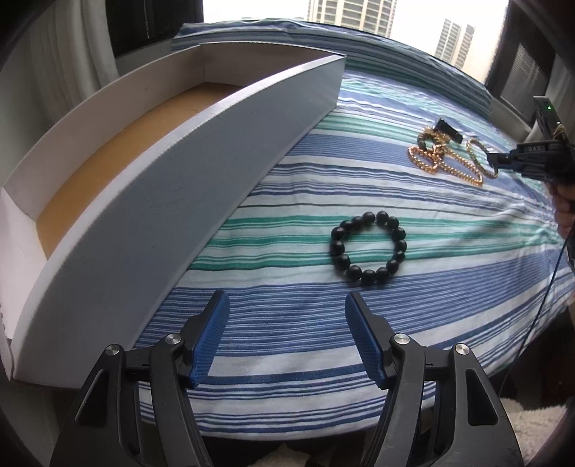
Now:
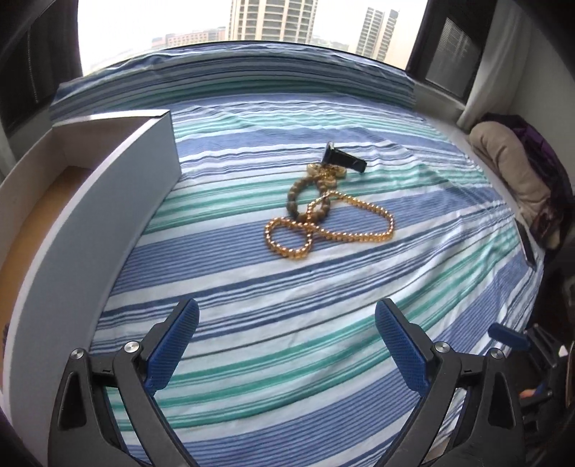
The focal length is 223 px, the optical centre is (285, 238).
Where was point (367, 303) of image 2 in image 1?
[472, 213]
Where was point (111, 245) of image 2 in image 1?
[302, 117]
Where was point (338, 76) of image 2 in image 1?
[434, 77]
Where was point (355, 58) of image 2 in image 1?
[446, 66]
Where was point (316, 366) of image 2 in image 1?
[450, 235]
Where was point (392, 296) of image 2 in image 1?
[486, 217]
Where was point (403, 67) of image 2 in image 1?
[482, 82]
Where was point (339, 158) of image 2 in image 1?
[445, 129]
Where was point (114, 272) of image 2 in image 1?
[294, 139]
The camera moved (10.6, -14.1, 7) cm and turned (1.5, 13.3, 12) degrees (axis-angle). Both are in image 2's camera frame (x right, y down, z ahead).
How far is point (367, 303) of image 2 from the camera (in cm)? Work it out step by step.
Same point in image 1: (472, 213)
Lens distortion: too large to triangulate
Depth by eye: about 21.1 cm
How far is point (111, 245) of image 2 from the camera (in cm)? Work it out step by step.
Same point in image 1: (302, 117)
Lens distortion: too large to triangulate
Depth by eye: about 16.8 cm
